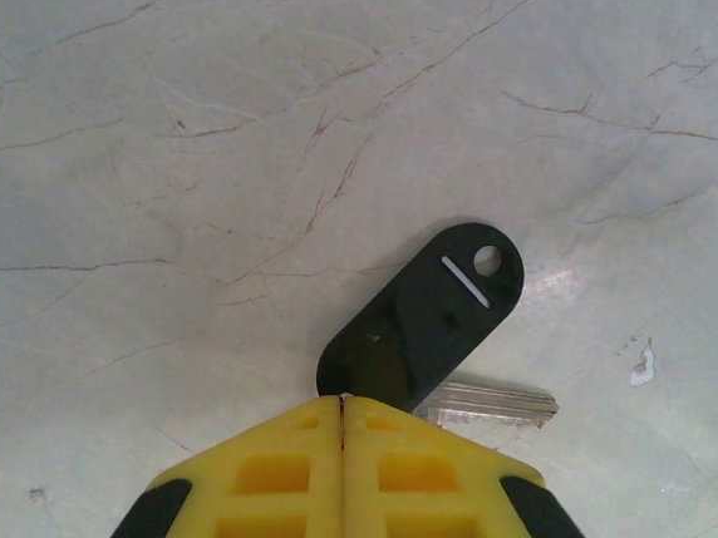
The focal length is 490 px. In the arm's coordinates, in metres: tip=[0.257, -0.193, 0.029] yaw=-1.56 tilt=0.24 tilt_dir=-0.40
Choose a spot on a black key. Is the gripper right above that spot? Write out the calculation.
Black key: at (428, 310)
Where the gripper would land: (338, 398)
Gap right in the image ≈ 0.018 m
Gap up in the image ≈ 0.019 m
Image right, in the arm's axes = (cos(yaw), sin(yaw)) = (cos(-1.56), sin(-1.56)) = (0.011, -1.000)
Image up, in the arm's axes = (-sin(yaw), cos(yaw)) = (1.000, 0.011)
Move = gap right × image right + gap up × image up = 0.018 × (0.011, -1.000) + 0.019 × (1.000, 0.011) = (0.019, -0.018) m
New position = tip + move = (0.257, -0.193) + (0.019, -0.018) = (0.276, -0.211) m
Length of the move = √(0.019² + (-0.018)²) = 0.026 m
Lined up (within 0.02 m)? 0.026 ≥ 0.02, so no
